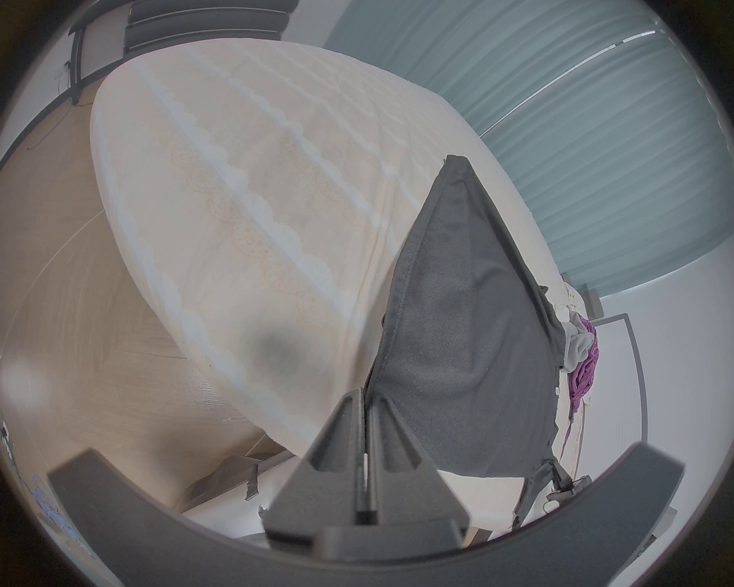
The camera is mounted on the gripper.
**Question:** Pick the nearer of point (356, 273) and point (391, 232).
**Answer:** point (356, 273)

**Question:** which one is more distant point (285, 430) or point (474, 141)
**Answer:** point (474, 141)

**Question:** closer one? point (344, 342) / point (526, 249)
**Answer:** point (344, 342)

**Question:** how far away is point (285, 430) from point (391, 232)
Give it in centimetres. Digits only.
**Answer:** 16.7

